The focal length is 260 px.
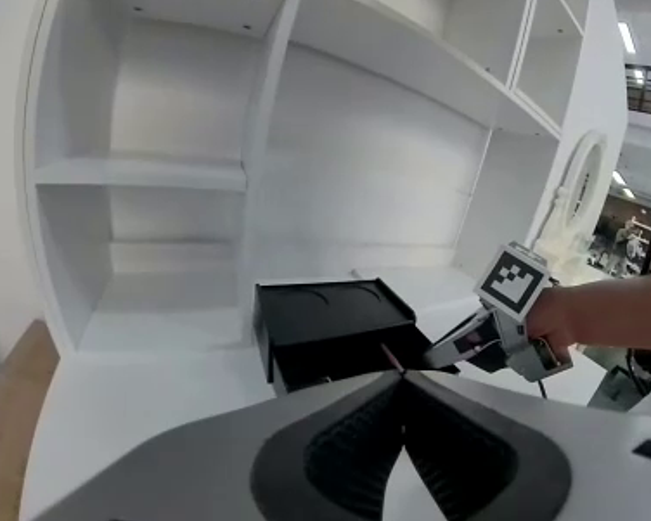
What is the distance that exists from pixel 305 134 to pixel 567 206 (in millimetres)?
1351

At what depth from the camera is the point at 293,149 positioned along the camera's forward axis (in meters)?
0.535

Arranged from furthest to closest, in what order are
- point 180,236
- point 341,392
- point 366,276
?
point 366,276 → point 180,236 → point 341,392

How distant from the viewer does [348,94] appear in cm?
50.9

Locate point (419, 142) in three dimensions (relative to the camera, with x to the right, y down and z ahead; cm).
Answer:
(23.3, -31.0, 60.8)

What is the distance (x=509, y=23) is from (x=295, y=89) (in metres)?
0.461

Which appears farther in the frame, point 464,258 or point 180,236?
point 464,258

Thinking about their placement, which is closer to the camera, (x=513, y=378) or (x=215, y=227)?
(x=513, y=378)

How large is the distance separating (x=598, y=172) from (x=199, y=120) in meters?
1.991

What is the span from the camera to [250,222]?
33.4cm

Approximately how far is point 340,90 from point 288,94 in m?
0.111

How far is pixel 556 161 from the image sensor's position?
499mm

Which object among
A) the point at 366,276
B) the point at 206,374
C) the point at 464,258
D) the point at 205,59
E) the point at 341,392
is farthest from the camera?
the point at 464,258

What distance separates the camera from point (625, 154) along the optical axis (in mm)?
2119

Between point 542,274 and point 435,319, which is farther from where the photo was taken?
point 435,319

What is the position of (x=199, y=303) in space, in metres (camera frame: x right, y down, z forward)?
(-0.230, 0.078, 0.481)

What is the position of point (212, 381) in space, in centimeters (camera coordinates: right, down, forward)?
(-16.1, 16.4, 35.1)

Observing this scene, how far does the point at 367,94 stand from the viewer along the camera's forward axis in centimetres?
51.8

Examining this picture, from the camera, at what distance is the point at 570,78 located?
390 millimetres

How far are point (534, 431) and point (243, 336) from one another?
1.354 ft

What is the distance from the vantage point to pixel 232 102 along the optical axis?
17.77 inches

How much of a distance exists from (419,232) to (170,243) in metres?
0.636

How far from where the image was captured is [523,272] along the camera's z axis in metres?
0.220
